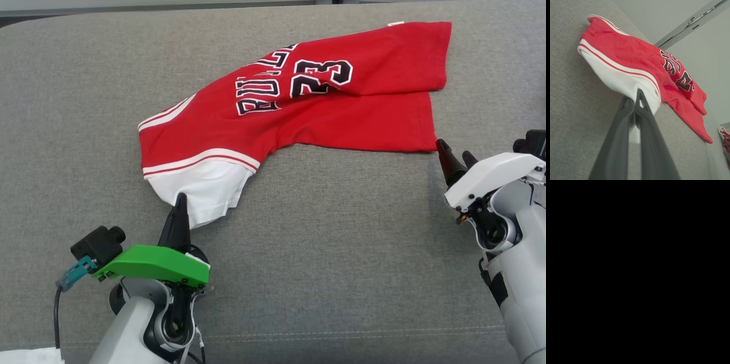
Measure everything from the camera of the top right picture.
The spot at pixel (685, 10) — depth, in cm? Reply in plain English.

The z-distance from the camera to the spot at pixel (685, 10) is 60.8 cm.

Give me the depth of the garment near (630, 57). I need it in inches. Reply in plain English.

The camera sees the garment near (630, 57) at a depth of 6.6 in.

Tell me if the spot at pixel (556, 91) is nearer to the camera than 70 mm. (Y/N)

N

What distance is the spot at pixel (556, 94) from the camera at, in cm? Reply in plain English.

The spot at pixel (556, 94) appears at a camera distance of 11.6 cm.

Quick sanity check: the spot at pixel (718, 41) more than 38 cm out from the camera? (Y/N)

Y

